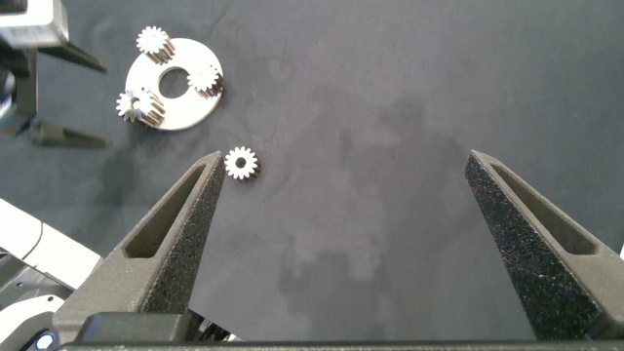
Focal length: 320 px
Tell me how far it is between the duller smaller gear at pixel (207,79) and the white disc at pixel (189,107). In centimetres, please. ~5.2 cm
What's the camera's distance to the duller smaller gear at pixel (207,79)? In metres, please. ~0.412 m
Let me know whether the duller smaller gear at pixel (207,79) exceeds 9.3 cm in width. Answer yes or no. no
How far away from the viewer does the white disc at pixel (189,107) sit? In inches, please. ~17.2 in
